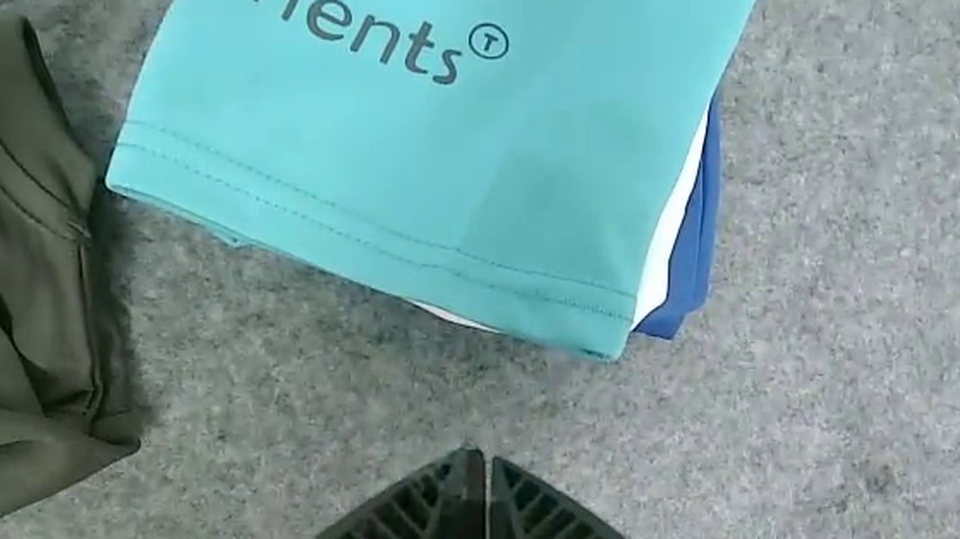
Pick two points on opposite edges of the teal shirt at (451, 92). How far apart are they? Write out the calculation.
True span ≈ 17.5 cm
Endpoints: (160, 28), (720, 153)
Apparent span = sqrt((720 - 160)^2 + (153 - 28)^2) = 574 px
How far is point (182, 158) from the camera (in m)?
0.197
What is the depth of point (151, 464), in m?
0.235
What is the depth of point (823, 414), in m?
0.300
